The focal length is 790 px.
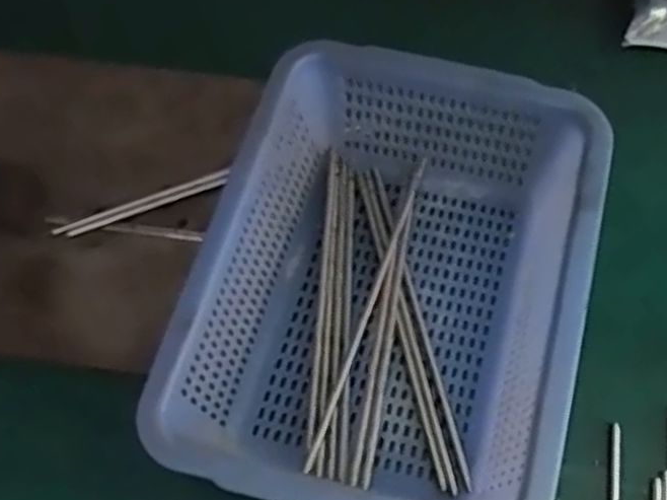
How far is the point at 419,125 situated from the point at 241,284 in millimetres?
173

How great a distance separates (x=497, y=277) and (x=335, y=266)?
0.117 metres

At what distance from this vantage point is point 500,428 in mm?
503

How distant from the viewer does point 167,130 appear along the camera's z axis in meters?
0.582

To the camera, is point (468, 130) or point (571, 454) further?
point (468, 130)

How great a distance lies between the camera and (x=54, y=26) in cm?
84.1

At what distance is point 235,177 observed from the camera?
498 mm

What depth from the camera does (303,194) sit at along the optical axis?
57.1 cm

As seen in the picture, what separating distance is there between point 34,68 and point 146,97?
0.091 meters

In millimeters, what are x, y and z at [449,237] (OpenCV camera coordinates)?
(86, -9, 573)

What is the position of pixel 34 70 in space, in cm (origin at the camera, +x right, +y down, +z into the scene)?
(-22.5, -13.5, 62.1)

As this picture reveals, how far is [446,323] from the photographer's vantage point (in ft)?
1.788

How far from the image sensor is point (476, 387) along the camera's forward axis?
0.524m

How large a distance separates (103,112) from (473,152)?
0.903 ft

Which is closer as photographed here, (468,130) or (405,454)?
(405,454)

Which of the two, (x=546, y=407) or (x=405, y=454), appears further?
(x=405, y=454)

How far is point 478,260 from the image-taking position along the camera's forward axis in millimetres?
565

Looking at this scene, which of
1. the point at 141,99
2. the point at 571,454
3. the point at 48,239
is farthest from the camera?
the point at 141,99

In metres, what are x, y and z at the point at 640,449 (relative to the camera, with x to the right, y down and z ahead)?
(0.200, 0.130, 0.494)

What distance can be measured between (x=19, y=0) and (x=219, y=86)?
1.047 feet

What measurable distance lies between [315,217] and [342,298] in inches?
2.60

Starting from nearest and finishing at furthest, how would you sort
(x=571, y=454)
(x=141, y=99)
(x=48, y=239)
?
1. (x=571, y=454)
2. (x=48, y=239)
3. (x=141, y=99)

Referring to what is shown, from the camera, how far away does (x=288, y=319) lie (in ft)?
1.792
